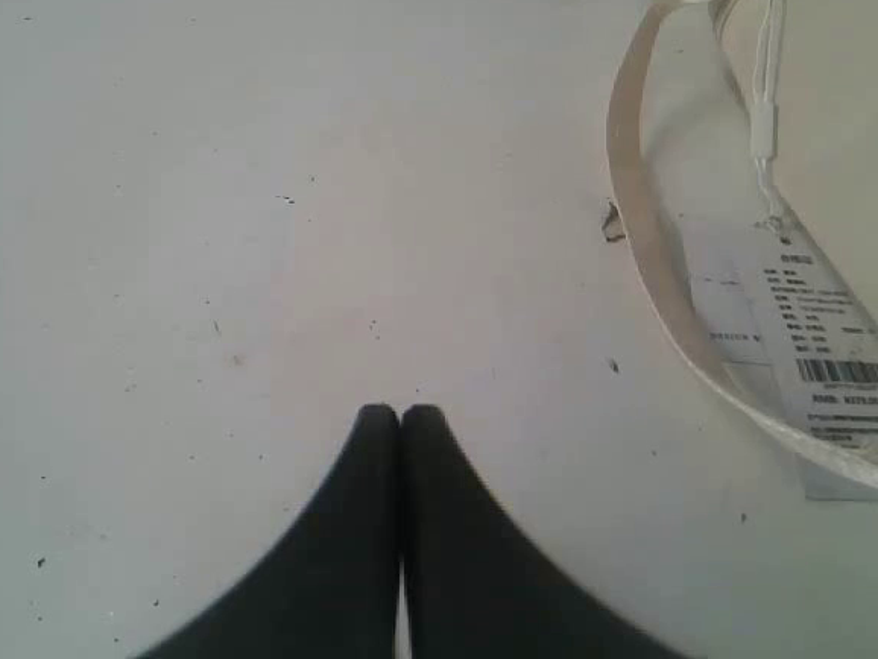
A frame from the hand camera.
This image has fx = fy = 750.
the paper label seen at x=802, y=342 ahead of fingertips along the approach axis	134 mm.
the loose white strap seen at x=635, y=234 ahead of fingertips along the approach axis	174 mm.
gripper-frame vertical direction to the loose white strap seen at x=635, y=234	Down.
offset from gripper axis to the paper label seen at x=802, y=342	Right 141 mm, down 46 mm.
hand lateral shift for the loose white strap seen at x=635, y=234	Right 93 mm.
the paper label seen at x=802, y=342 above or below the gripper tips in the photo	Above.
